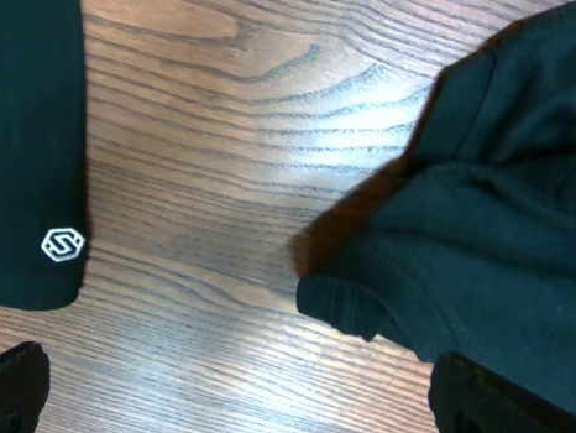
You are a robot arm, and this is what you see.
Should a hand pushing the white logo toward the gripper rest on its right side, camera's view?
no

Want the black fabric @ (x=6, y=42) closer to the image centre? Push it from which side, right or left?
left

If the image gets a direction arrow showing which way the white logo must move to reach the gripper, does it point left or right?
right

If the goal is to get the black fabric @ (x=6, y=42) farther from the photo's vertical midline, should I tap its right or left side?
right

